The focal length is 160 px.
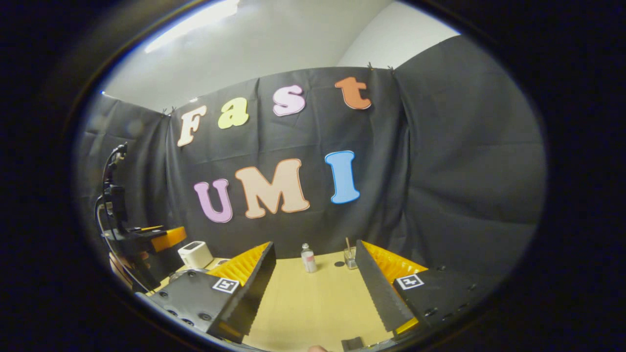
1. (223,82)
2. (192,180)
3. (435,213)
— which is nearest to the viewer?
(435,213)

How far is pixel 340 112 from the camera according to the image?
31.71 inches

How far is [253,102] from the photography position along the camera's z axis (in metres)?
0.809

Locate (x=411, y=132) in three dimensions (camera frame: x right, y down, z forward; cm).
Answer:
(57.9, -32.0, 75.7)

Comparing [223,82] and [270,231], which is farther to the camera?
[223,82]

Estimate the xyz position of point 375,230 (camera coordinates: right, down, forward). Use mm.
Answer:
(374, 339, 843)

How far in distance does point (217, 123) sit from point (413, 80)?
127.3 cm

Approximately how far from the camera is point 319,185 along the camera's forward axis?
0.830 m

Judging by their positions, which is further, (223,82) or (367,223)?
(223,82)

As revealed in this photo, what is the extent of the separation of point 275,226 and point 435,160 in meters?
0.954

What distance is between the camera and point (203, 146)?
2.635 feet

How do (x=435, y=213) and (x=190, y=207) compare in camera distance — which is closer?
(x=435, y=213)

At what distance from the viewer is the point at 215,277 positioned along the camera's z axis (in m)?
0.063

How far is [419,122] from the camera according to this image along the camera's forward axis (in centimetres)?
67.2

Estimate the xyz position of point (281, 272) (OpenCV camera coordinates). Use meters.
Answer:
(-0.174, 0.572, 0.707)

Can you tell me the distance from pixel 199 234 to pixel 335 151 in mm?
1108

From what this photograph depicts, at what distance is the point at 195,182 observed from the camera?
0.806 meters

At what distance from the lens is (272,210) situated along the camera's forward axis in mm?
822

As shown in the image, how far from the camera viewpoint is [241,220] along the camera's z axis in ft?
2.702

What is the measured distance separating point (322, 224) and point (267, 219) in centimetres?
31.0

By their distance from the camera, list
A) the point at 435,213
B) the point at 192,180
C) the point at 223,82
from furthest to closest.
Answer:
the point at 223,82, the point at 192,180, the point at 435,213

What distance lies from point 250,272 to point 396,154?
92.3 cm

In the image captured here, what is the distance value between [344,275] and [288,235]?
0.405m
